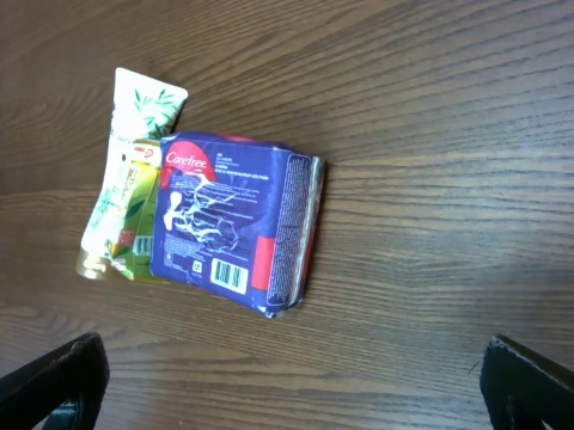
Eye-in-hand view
- the packet near <116, 252> z distance from camera (centimetres): 34.2
- the packet near <116, 252> offset from gripper (L/R) (centimetres; count left as positive): +15.7
